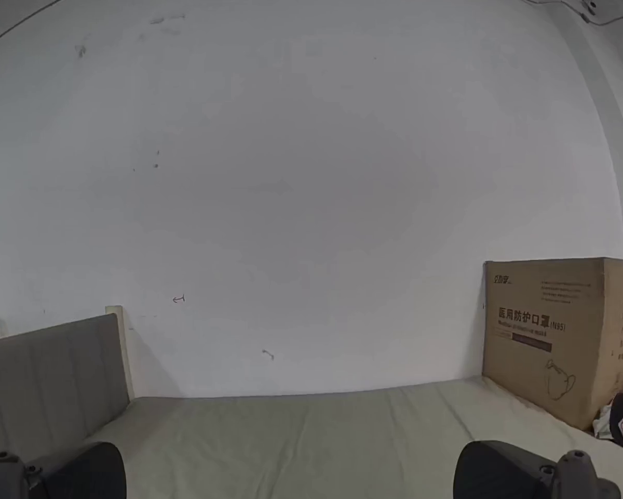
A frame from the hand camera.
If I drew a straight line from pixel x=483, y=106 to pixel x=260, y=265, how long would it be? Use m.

1.277 m

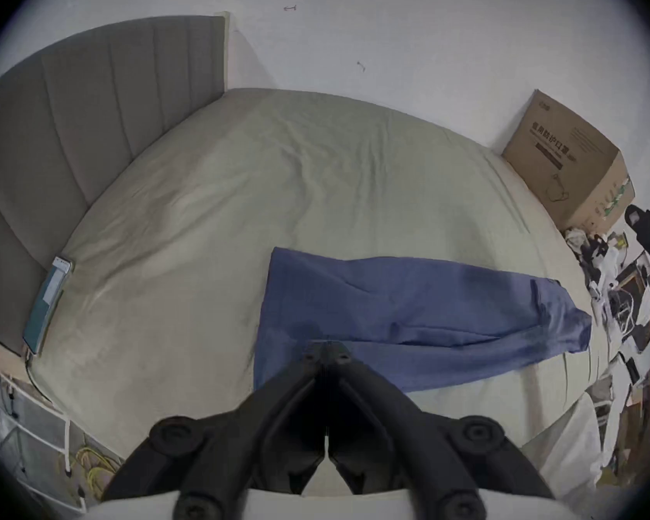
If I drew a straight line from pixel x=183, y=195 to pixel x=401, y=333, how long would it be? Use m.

0.376 m

